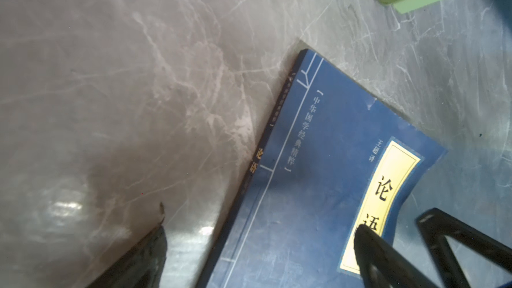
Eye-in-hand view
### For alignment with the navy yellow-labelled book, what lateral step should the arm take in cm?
right by 5.2

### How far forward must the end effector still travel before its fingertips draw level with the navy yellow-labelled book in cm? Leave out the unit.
4.3

